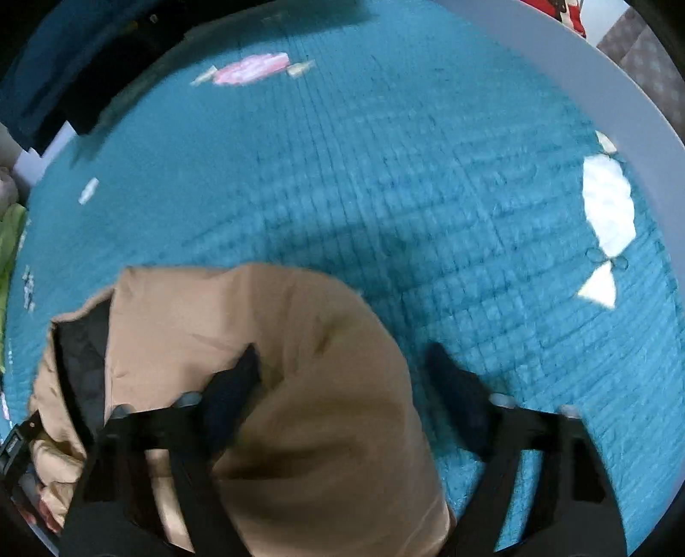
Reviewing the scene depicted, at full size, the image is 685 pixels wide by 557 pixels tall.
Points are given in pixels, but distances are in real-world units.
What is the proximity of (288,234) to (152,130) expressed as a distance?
0.846 ft

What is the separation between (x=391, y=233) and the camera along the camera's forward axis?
0.463 feet

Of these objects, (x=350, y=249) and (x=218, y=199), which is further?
(x=218, y=199)

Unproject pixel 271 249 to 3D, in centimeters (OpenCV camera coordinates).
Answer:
(-4.0, -1.7, 14.8)

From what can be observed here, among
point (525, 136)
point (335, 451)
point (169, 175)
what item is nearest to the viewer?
point (335, 451)

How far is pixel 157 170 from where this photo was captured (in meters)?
0.191

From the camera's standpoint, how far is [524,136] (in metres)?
0.147

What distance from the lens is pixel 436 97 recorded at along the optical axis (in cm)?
16.7

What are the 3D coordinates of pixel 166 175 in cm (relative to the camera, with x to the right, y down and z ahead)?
(-15.7, -9.3, 18.5)

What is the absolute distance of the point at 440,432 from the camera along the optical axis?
0.109 m

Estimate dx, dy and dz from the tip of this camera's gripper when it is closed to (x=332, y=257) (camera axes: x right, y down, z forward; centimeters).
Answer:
(-0.6, -4.8, 1.2)

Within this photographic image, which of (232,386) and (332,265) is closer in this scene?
(232,386)

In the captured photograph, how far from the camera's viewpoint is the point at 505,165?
0.470 ft

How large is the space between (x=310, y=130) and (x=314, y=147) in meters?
0.021

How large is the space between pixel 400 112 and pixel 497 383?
18.9 centimetres

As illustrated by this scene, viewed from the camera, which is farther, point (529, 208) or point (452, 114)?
point (452, 114)

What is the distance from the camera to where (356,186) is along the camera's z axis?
15.3 cm

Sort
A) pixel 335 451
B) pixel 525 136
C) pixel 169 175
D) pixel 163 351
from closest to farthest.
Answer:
pixel 335 451 → pixel 163 351 → pixel 525 136 → pixel 169 175

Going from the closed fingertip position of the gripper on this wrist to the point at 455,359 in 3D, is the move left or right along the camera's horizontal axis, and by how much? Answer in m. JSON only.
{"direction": "right", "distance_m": 0.055}

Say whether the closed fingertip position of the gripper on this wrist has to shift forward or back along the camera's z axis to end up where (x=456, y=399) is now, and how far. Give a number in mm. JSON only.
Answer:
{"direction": "back", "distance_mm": 54}

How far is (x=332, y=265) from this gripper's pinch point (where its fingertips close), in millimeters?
46

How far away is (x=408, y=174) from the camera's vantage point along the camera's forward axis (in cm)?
15.1

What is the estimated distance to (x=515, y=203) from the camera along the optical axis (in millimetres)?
136

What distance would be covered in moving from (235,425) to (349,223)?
0.116 metres

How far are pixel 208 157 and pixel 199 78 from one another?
195 millimetres

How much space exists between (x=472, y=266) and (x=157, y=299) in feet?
0.607

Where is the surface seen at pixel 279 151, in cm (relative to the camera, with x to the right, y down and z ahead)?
(-4.5, -9.1, 17.0)
